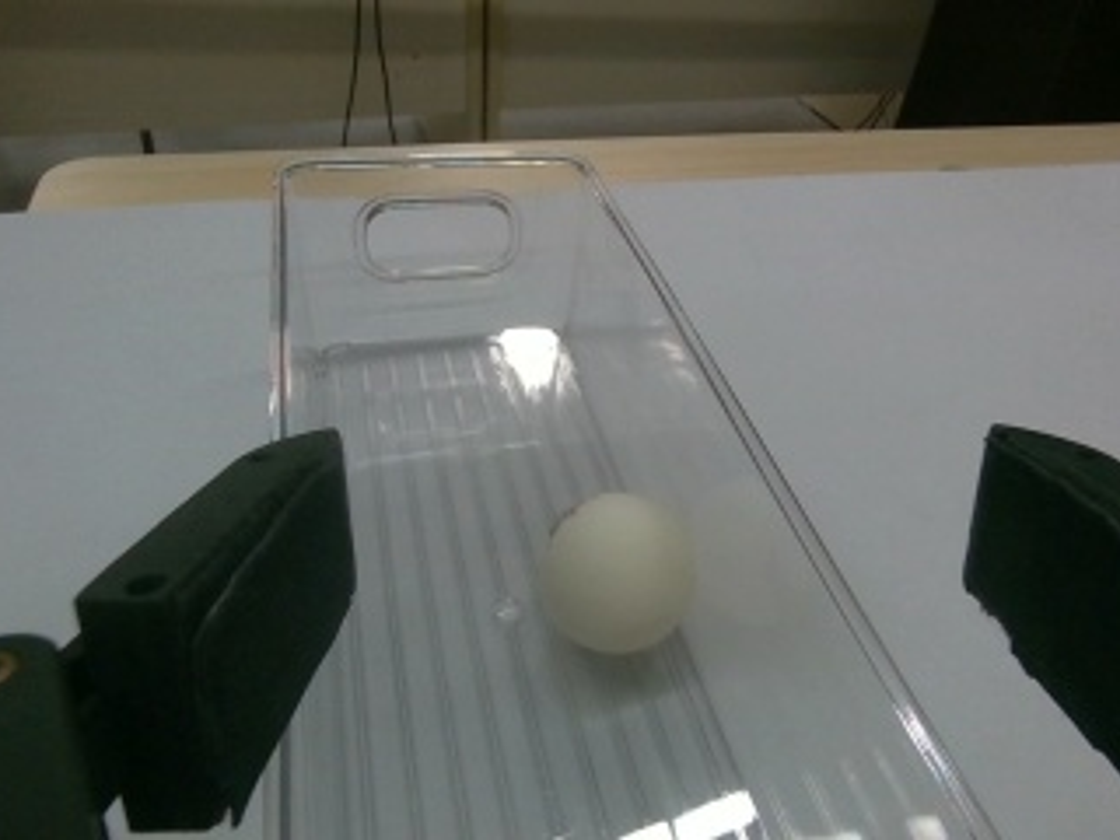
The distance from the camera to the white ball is 19 centimeters.
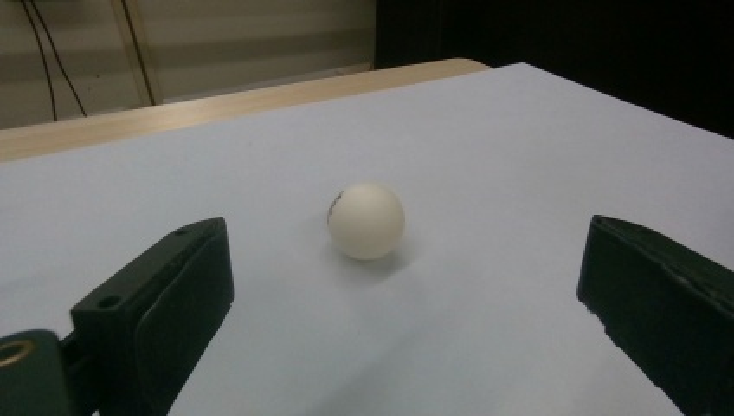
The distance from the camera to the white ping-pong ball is 18 centimeters.
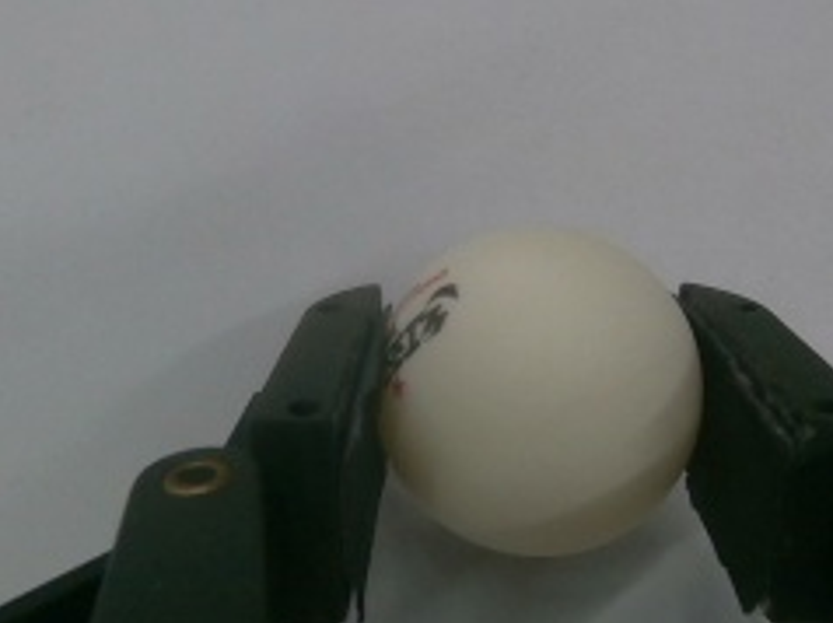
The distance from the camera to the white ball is 7 centimeters.
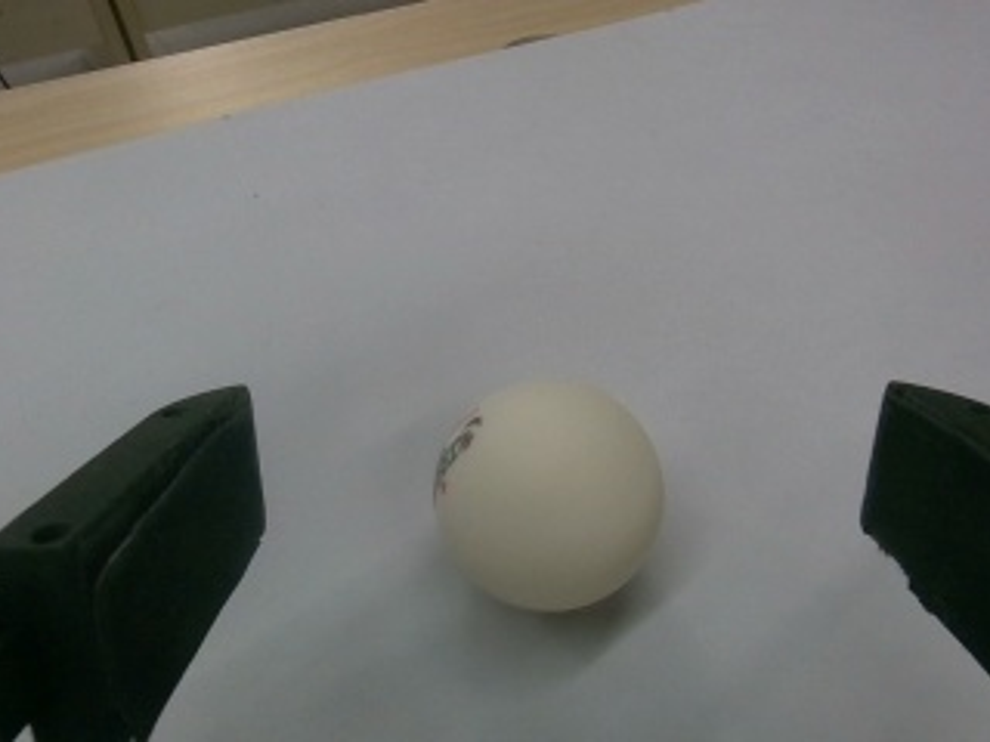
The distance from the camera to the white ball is 10 centimeters.
